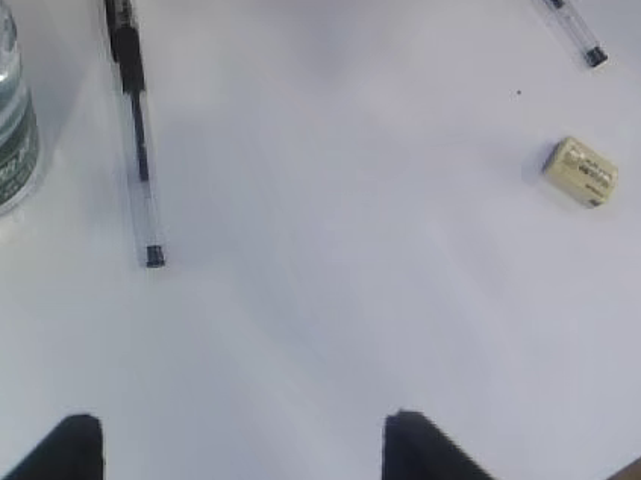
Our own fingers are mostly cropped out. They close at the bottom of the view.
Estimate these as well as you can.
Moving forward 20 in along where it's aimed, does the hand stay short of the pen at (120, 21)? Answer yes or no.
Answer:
No
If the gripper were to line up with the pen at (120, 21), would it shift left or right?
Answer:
Left, no doubt.
